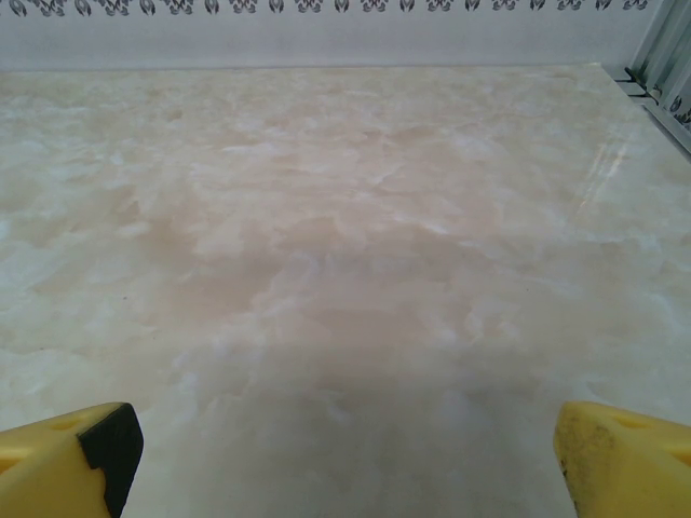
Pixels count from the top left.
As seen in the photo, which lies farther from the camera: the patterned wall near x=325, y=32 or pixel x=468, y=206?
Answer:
Ranking the patterned wall near x=325, y=32 and pixel x=468, y=206 by depth, the farther comes out as the patterned wall near x=325, y=32.
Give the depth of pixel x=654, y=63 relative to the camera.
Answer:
The camera depth at pixel x=654, y=63 is 40.5 centimeters.
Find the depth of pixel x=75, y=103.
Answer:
The estimated depth of pixel x=75, y=103 from the camera is 35.1 centimeters.
